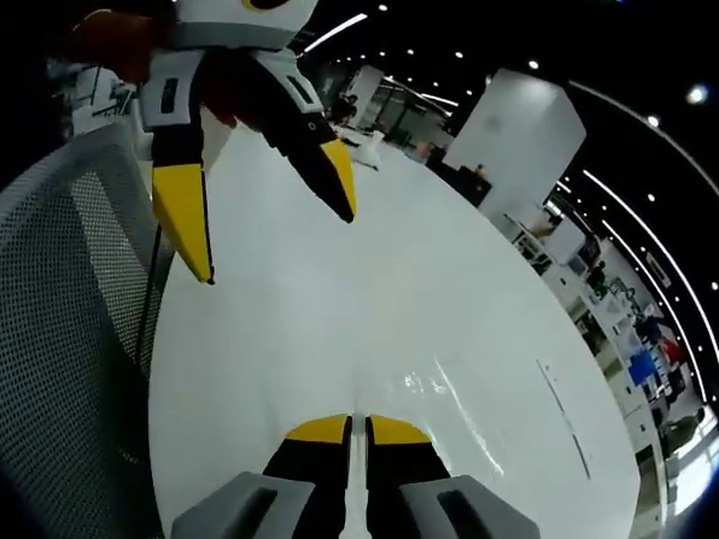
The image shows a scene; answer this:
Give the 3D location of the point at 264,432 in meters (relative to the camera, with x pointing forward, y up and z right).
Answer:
(0.150, -0.118, -0.070)

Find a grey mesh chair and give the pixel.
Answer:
(53, 346)

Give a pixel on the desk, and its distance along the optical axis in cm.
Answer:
(331,333), 25.0 cm

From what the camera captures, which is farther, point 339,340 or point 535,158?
point 535,158

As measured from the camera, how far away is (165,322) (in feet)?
0.565

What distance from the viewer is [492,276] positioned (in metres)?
0.592

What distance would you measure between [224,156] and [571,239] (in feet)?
7.820

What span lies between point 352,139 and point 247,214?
100.3 centimetres

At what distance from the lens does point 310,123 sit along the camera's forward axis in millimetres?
134

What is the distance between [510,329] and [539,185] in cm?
251.5

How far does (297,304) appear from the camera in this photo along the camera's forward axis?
0.259 meters

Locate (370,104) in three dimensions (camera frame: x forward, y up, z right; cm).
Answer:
(500.2, 384.2, 27.6)

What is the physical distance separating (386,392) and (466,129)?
307.3 cm

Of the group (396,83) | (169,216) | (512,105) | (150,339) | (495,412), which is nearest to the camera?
(169,216)

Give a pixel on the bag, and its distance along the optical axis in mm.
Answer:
[451,393], 254 mm

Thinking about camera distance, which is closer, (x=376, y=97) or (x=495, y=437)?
(x=495, y=437)

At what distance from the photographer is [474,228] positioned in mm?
892

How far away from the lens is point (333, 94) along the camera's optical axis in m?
4.825

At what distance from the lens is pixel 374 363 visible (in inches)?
9.63

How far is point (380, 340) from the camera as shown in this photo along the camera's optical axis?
27.1cm
